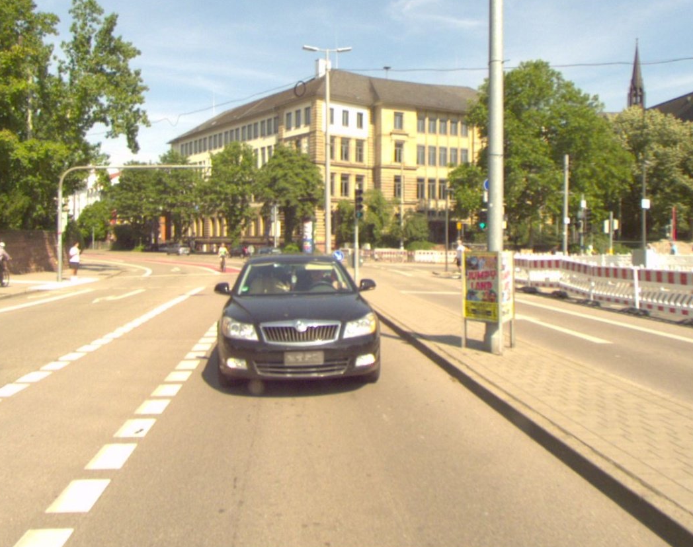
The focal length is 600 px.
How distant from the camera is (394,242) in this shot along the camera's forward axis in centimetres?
6723

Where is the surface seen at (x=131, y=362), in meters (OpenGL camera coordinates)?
(-3.25, -1.31, -8.67)

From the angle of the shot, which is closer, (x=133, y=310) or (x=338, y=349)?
(x=338, y=349)

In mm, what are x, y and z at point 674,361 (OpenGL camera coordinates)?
(4538, -1222, -9129)

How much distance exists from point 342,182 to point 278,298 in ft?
222

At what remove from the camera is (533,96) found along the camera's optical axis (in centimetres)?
6223

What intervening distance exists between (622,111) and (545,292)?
52712 millimetres

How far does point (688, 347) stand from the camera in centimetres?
1045

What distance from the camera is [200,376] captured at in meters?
7.70

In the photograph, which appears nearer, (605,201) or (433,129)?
(605,201)

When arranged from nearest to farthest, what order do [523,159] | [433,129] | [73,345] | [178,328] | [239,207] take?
[73,345] < [178,328] < [523,159] < [239,207] < [433,129]

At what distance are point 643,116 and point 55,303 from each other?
65.6 metres

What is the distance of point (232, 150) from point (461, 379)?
234 ft

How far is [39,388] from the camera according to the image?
7.00 metres

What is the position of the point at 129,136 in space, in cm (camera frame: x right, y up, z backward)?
(-1196, 743, -3122)

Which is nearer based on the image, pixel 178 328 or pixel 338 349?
pixel 338 349

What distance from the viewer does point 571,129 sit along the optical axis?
196 feet

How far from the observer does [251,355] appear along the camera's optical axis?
611 cm

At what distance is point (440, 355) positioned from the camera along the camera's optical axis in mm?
8233

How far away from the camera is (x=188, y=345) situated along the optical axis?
9993 millimetres

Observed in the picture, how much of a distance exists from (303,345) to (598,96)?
64474mm

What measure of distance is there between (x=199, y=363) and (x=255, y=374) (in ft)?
9.62

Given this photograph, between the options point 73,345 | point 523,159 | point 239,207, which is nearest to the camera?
point 73,345
